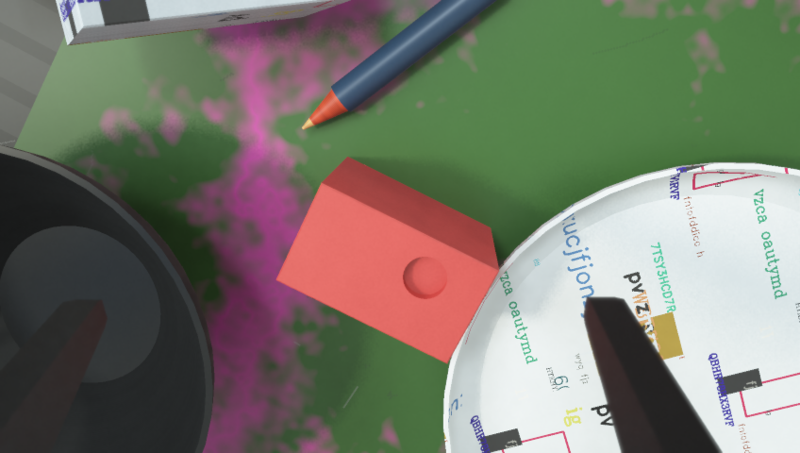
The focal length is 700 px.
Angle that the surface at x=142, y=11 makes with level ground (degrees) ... 34
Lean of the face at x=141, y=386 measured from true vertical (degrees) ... 43
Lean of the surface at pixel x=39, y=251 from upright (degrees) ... 90
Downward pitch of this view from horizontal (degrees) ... 75
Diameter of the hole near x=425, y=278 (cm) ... 1.4
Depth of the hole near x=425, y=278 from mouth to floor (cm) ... 0.4
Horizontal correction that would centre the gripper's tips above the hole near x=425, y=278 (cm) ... 2.6
